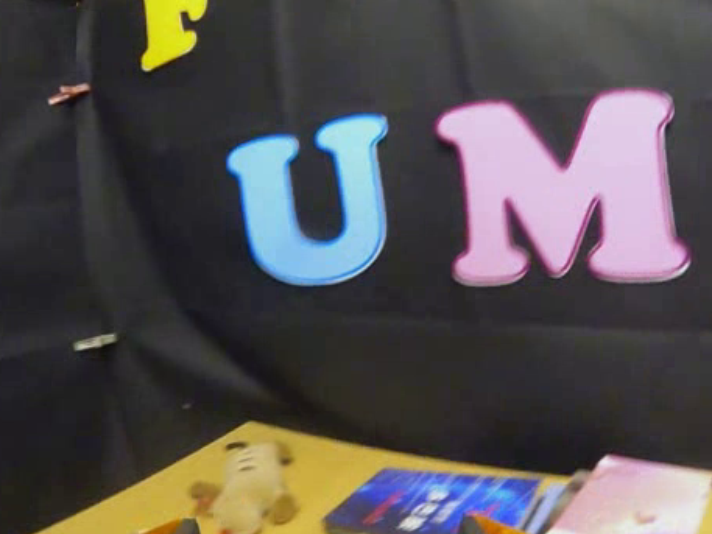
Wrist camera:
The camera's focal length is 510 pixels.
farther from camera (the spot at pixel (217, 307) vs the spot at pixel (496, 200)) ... the spot at pixel (217, 307)
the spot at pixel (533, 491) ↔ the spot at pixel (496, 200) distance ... 49.0 centimeters
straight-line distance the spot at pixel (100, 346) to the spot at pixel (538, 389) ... 104.1 centimeters
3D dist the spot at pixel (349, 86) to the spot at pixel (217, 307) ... 60.3 centimeters
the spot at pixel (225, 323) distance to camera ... 109.4 centimeters
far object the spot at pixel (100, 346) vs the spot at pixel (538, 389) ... the spot at pixel (100, 346)
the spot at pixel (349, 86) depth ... 86.8 centimeters
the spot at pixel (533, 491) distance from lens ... 54.6 centimeters
